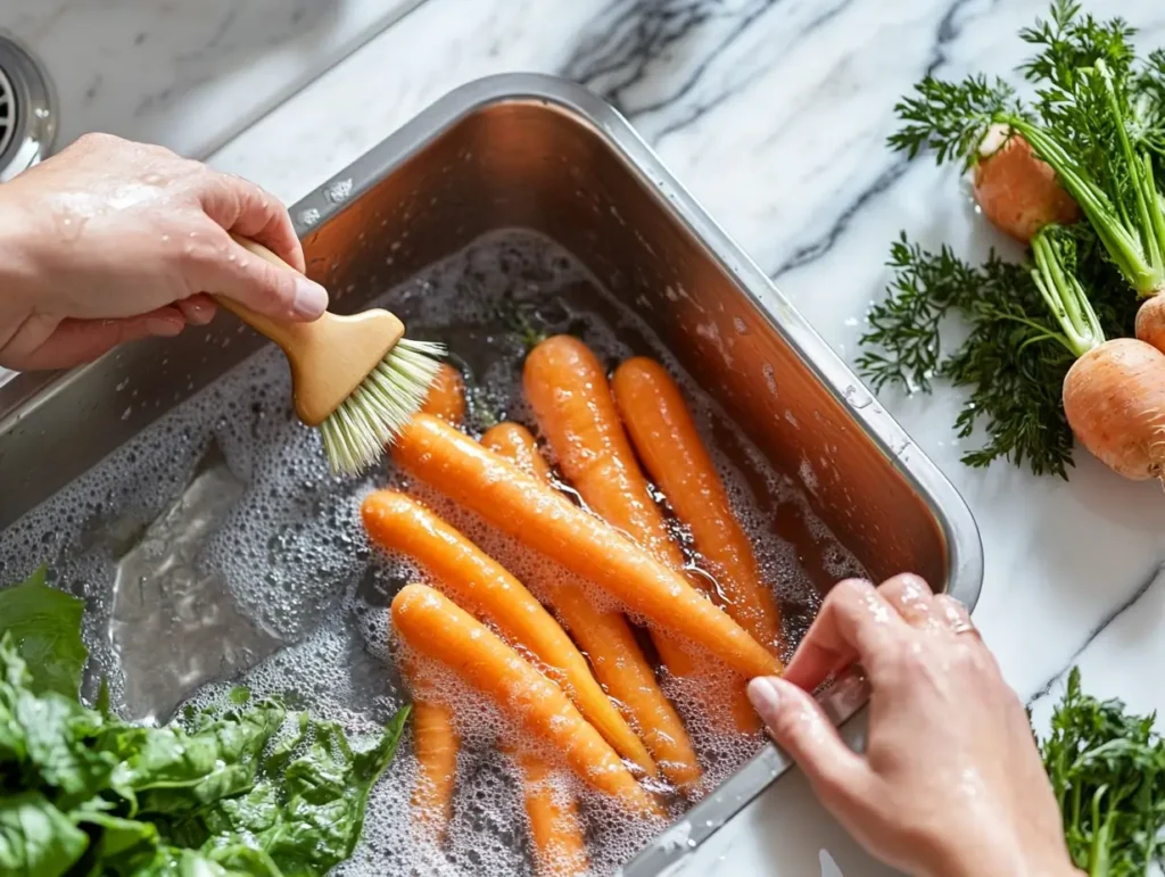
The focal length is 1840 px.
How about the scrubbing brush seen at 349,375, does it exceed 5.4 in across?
No.
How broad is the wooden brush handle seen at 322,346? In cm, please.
That'd be about 4.9 cm.
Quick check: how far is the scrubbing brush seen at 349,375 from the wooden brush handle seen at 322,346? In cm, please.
Roughly 1.7 cm.
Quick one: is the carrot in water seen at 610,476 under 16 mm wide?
No.
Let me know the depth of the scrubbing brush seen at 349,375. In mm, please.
Somewhere near 711 mm.
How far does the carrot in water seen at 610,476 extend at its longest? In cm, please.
It measures roughly 19.0 cm.
